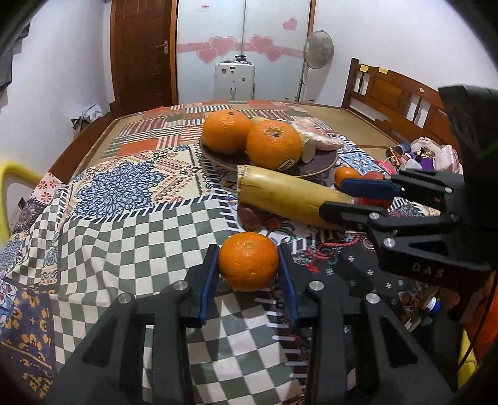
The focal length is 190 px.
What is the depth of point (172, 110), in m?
1.03
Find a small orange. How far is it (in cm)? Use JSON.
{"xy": [248, 259], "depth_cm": 10.0}
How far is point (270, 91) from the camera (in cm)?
196.5
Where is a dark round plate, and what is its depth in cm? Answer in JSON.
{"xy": [324, 159], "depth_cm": 24.2}
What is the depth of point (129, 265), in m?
0.13
